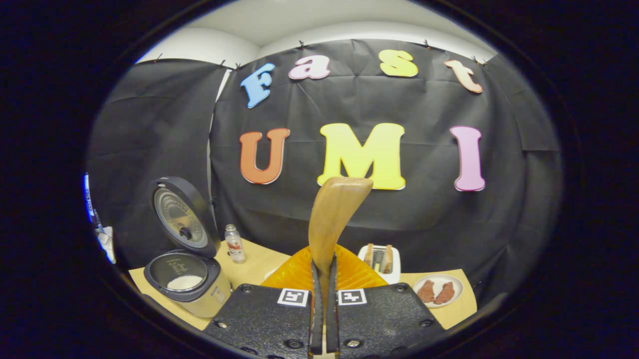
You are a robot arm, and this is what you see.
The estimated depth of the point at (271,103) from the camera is 71.0cm.
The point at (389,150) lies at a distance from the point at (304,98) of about 47.7cm.
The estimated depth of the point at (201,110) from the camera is 71.1cm.
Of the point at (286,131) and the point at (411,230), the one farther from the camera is the point at (286,131).
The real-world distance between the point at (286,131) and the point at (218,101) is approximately 63.5cm.
